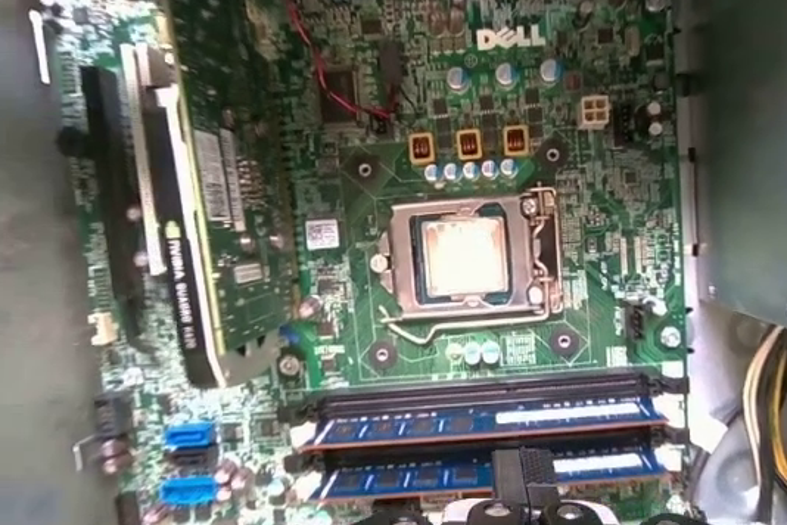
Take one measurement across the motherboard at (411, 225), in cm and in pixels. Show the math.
Physical span ≈ 24.2 cm
Edges: (85, 250), (678, 205)
Span in the image = √((678 − 85)² + (250 − 205)²) = 595 px
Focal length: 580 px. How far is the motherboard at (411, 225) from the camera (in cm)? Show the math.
Distance = focal length × physical span / span in the image = 580 × 24.2 / 595 = 23.6 cm
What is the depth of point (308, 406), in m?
0.23
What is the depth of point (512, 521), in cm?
11.5
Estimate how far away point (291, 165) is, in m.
0.23
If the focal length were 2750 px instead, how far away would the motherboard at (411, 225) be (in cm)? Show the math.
Distance = focal length × physical span / span in the image = 2750 × 24.2 / 595 = 111.8 cm
